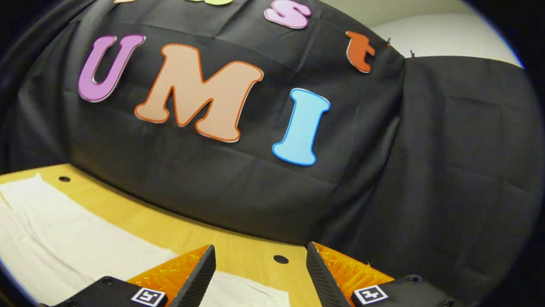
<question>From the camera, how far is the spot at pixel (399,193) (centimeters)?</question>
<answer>71.9</answer>
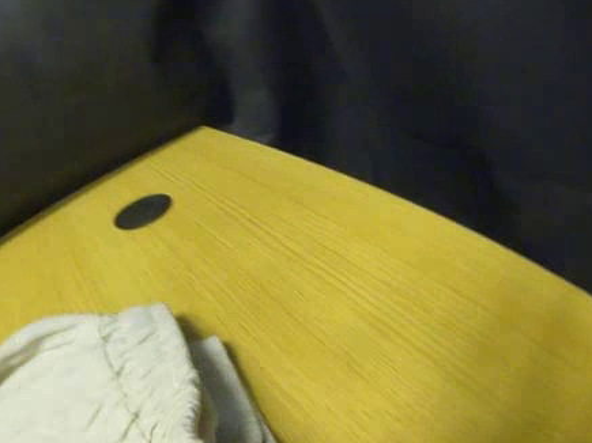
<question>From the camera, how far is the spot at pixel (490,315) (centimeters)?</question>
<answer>19.6</answer>
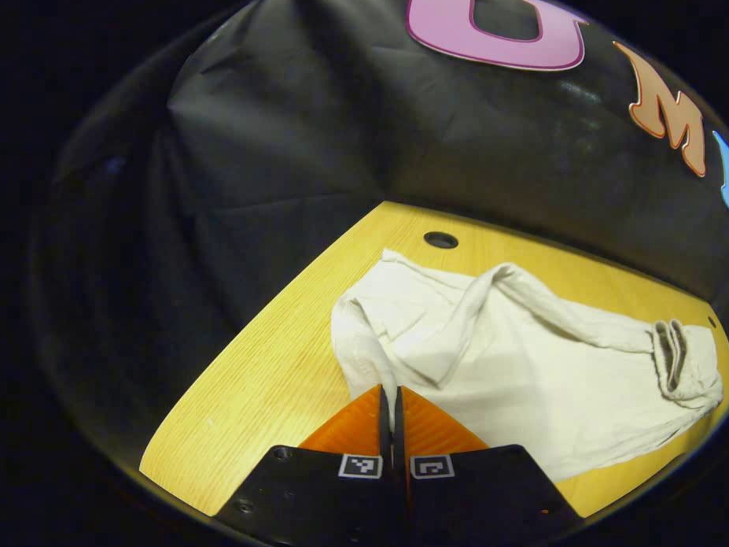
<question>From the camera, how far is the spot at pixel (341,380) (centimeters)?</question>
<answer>17.4</answer>
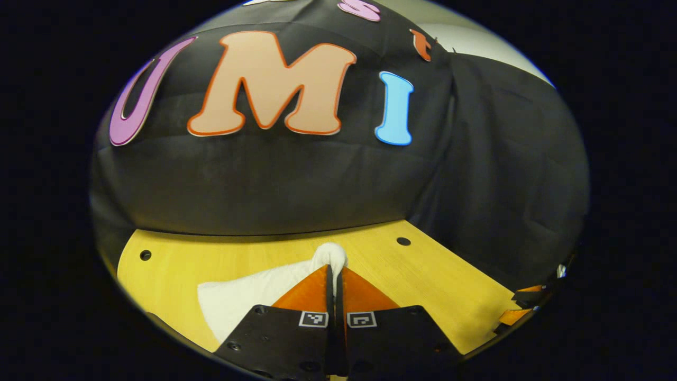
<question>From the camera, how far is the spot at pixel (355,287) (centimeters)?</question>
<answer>10.3</answer>
